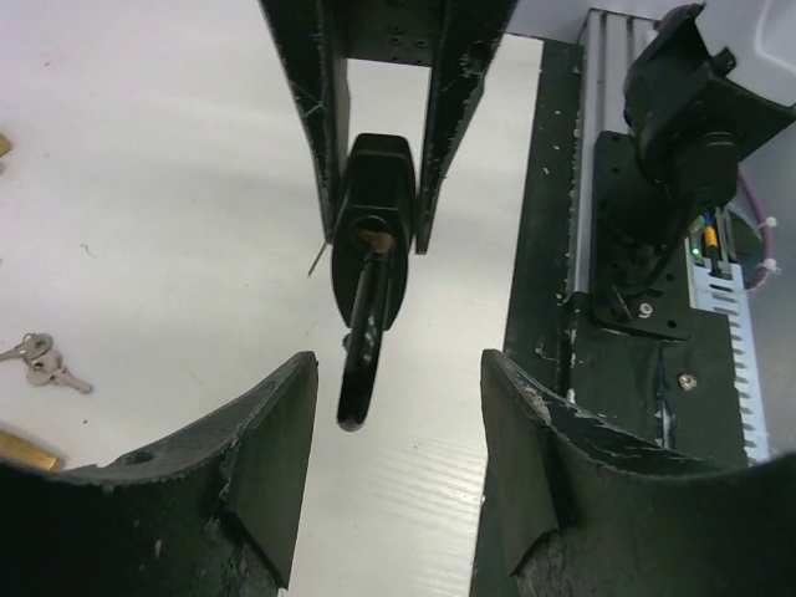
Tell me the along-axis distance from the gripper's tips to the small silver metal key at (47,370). 7.9 cm.
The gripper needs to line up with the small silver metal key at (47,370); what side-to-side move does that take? Left by 22.2 cm.
